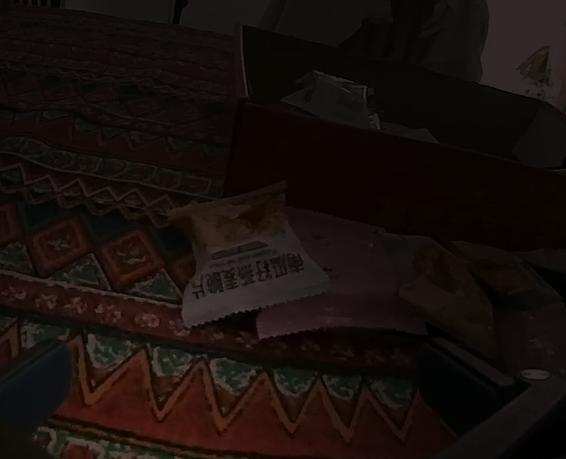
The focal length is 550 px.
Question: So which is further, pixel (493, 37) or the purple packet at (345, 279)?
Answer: Pixel (493, 37)

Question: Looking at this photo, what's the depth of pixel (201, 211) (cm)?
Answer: About 27.1 centimeters

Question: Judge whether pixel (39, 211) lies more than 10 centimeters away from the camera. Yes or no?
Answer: Yes

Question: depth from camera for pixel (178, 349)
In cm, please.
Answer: About 21.3 centimeters

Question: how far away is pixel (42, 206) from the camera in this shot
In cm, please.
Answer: About 27.4 centimeters

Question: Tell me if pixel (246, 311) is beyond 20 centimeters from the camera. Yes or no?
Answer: Yes

